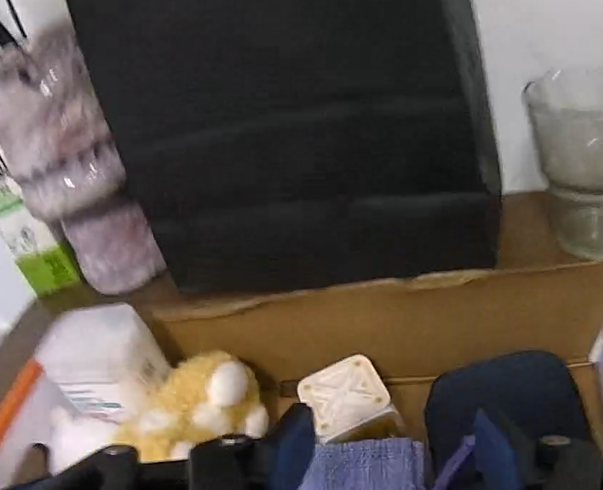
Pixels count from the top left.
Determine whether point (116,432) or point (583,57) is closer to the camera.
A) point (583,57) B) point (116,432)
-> B
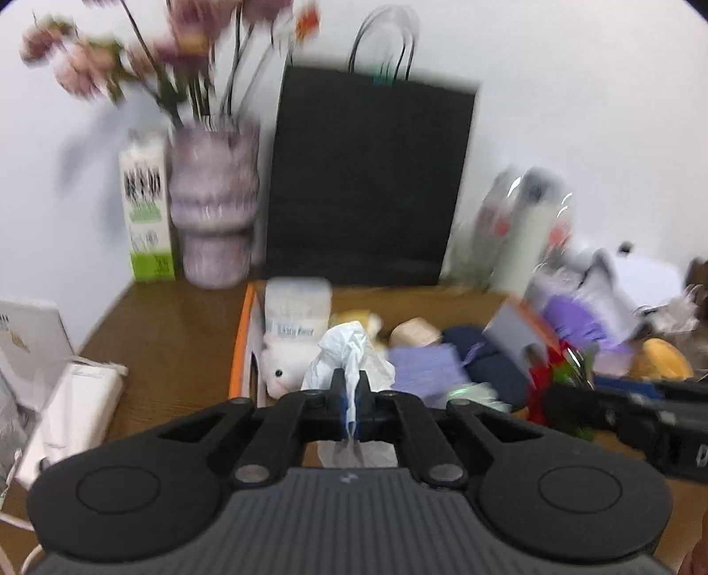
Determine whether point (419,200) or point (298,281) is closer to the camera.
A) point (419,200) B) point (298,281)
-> B
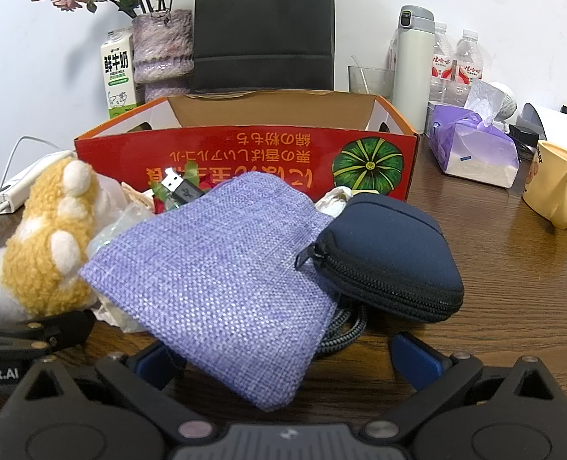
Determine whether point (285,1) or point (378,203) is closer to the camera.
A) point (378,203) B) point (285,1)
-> A
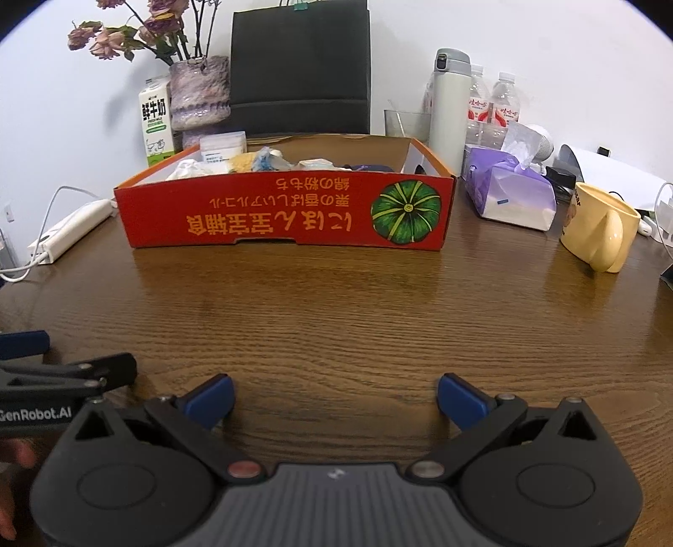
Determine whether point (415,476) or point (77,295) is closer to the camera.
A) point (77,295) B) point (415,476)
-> B
